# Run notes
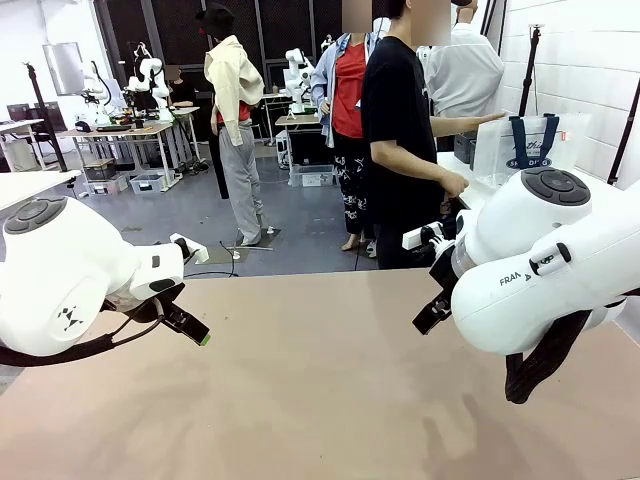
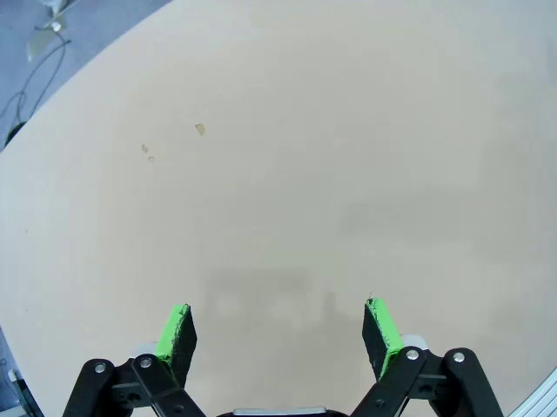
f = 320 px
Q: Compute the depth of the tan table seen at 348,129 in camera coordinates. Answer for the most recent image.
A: 10.2 inches
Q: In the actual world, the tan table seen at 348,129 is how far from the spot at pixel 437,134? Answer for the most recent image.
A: 3.3 inches
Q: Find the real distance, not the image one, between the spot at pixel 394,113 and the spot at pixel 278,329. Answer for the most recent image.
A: 8.3 inches
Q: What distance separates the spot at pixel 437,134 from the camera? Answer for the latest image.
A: 10.0 inches
